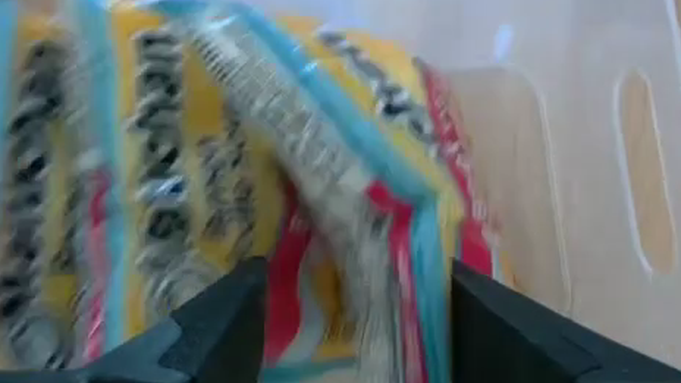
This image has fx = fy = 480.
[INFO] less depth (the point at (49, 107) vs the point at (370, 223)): point at (370, 223)
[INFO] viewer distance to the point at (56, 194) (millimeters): 120
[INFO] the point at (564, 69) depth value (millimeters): 203
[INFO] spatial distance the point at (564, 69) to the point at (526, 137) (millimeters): 32
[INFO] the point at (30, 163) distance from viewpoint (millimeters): 120
